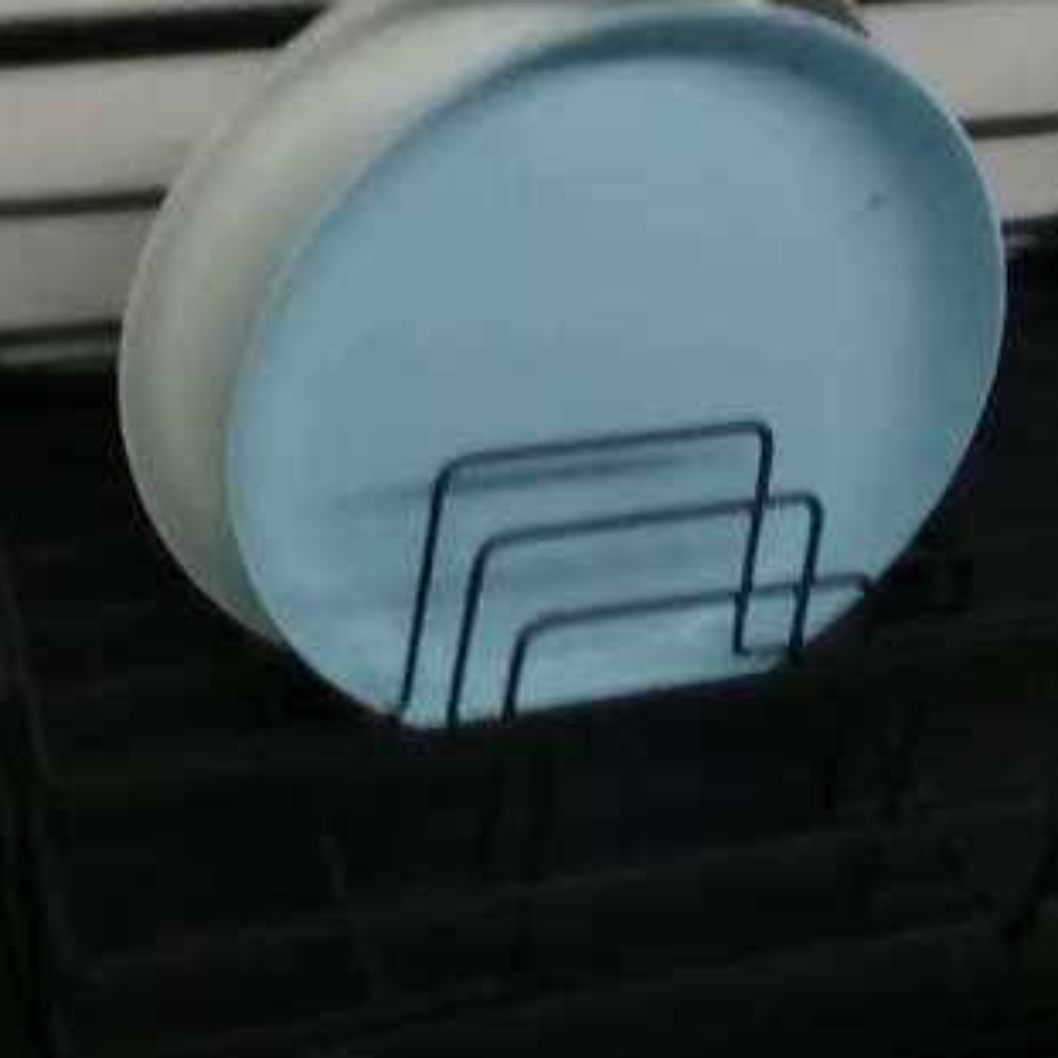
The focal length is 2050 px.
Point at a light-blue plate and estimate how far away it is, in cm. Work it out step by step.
Location: (682, 219)
Endpoints: (234, 422), (1002, 290)
Size in the image = sqrt((1002 - 234)^2 + (422 - 290)^2) = 779 px
Actual size: about 19.9 cm
Depth = focal length * actual size / size in the image = 2050 * 19.9 / 779 = 52.4 cm
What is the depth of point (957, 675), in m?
0.42
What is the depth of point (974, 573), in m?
0.63
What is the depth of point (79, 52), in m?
0.58
